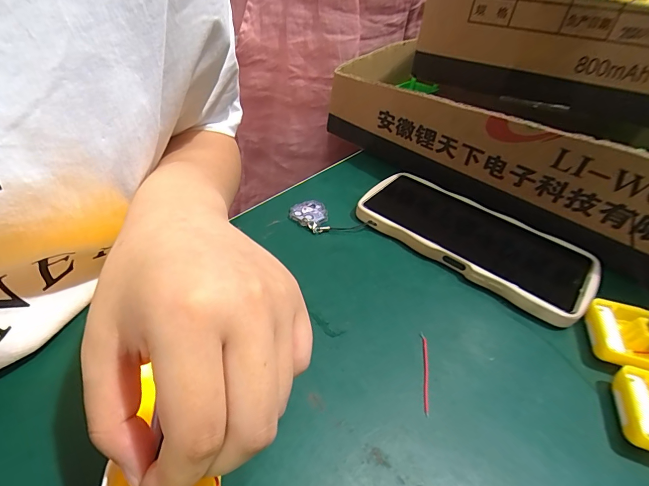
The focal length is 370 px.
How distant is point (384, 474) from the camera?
173 mm

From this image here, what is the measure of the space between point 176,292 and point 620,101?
32.1 cm

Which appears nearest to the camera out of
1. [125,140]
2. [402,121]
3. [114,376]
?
[114,376]

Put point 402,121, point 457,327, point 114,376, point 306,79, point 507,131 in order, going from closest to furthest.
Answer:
point 114,376 < point 457,327 < point 507,131 < point 402,121 < point 306,79

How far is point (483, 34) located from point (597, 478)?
11.50 inches

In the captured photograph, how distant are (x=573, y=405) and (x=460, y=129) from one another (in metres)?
0.209

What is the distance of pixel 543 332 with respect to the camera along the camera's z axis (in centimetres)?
24.9

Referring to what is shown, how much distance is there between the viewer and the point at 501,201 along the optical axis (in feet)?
1.049

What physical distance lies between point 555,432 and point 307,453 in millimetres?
129

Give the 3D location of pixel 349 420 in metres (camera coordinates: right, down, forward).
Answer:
(0.012, 0.090, 0.188)

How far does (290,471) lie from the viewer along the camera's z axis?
0.168 meters

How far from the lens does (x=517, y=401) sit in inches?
8.37

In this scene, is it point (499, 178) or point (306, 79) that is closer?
point (499, 178)

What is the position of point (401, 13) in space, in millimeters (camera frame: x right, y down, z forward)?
(84, -260, 427)

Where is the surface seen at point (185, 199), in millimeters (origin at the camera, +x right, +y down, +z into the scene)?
(-66, -21, 168)

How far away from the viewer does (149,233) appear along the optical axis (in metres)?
0.139

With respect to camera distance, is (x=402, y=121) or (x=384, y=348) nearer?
(x=384, y=348)

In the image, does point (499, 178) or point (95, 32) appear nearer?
point (95, 32)

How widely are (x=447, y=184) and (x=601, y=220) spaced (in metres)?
0.111

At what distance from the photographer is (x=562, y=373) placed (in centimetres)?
22.9

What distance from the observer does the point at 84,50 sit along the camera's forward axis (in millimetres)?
149

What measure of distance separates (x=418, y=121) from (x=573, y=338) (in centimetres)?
20.3

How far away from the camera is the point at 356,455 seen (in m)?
0.178
